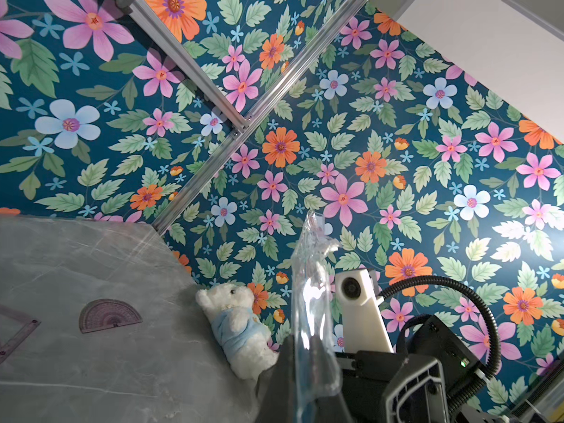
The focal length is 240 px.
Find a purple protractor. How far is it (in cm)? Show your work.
Location: (109, 314)
Edges: (106, 299), (111, 328)
Apparent span = √((111 − 106)² + (328 − 299)²) = 29 px
Actual span ≈ 5.3 cm
Depth = focal length × actual span / apparent span = 240 × 5.3 / 29 = 43.9 cm
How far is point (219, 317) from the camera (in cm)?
53.8
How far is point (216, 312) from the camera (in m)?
0.55
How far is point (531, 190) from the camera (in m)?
0.61
